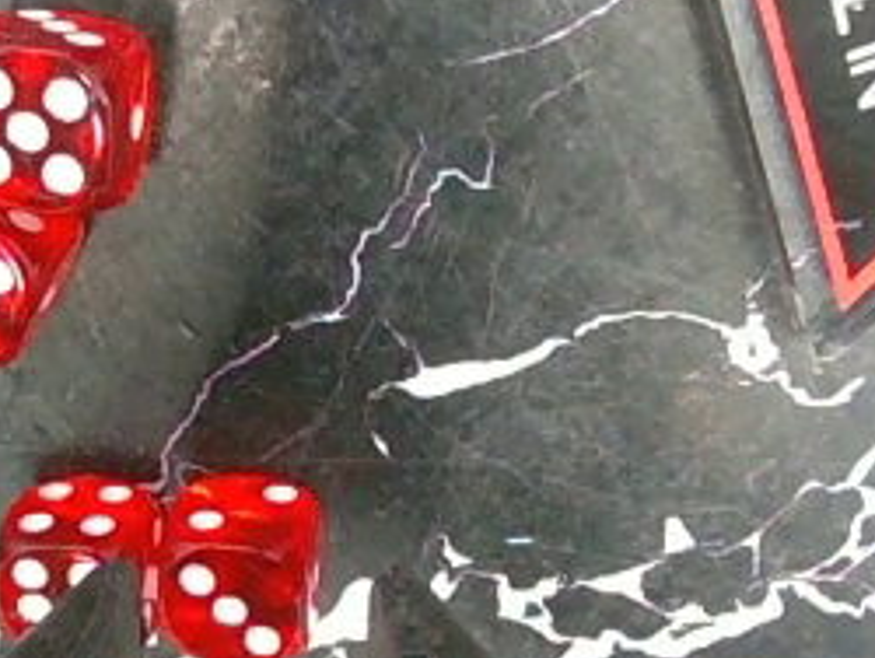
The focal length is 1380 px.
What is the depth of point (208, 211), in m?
0.156
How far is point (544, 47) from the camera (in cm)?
14.1
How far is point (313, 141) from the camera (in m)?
0.150
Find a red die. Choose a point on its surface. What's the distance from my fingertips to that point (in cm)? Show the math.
Where the fingertips would meet: pixel (250, 599), depth ≈ 14.9 cm
Red die: pixel (57, 120), depth ≈ 13.6 cm
Forward = object depth - fingertip depth = 13.6 - 14.9 = -1.3 cm
Right of the fingertips ≈ -1.9 cm
Down from the fingertips ≈ -4.9 cm
Total distance = sqrt(forward^2 + right^2 + down^2) = sqrt((-1.3)^2 + (-1.9)^2 + (-4.9)^2) = 5.4 cm
